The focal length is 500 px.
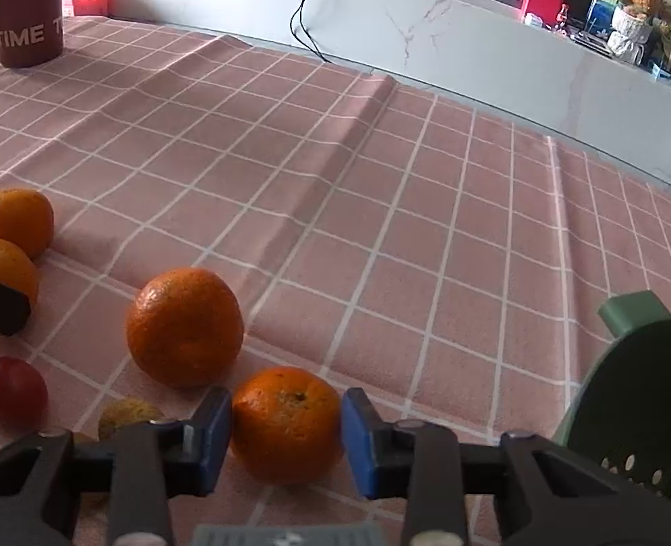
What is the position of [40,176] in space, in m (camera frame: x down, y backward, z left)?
(-0.061, -0.274, 0.182)

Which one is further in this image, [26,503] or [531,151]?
[531,151]

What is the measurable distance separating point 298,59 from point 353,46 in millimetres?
1197

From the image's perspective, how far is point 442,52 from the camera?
1.47 m

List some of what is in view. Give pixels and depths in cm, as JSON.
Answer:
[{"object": "red cherry tomato", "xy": [13, 391], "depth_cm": 15.6}, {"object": "green colander", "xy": [635, 318], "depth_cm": 15.4}, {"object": "bigger orange", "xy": [185, 326], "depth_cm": 17.7}]

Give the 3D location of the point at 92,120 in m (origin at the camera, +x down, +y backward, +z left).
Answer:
(-0.113, -0.328, 0.176)

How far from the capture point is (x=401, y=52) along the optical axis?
1.51 m

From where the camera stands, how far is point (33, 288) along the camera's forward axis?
19.2 cm

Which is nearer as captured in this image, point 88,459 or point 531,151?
point 88,459

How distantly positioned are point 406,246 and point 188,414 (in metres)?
0.16

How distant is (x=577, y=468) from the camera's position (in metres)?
0.07

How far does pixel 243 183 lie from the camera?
30.4 centimetres

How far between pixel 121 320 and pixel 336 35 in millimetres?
1543

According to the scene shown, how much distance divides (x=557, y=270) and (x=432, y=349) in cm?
12.1

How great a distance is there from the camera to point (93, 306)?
215 millimetres

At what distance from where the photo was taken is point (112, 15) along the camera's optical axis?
5.409 feet

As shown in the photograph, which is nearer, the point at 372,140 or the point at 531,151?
the point at 372,140

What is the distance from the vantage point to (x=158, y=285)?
0.598 feet
